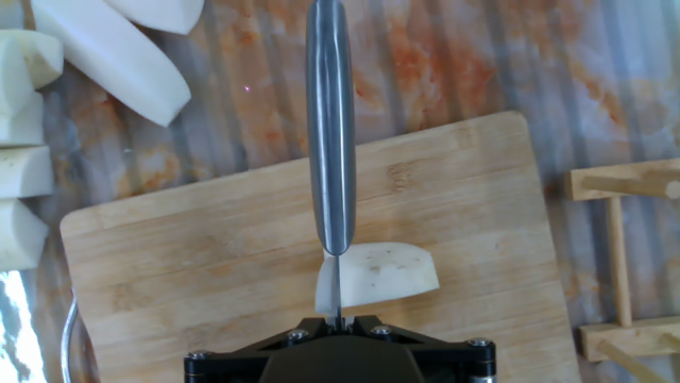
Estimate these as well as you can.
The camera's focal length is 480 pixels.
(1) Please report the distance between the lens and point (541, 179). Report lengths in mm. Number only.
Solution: 346
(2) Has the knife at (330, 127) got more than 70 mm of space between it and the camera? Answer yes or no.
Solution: yes
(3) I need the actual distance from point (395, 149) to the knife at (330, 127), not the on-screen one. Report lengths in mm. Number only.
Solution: 183
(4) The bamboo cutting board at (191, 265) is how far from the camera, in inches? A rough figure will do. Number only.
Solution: 13
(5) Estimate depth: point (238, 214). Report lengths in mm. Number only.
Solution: 337
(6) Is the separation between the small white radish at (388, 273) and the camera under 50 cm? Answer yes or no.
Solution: yes
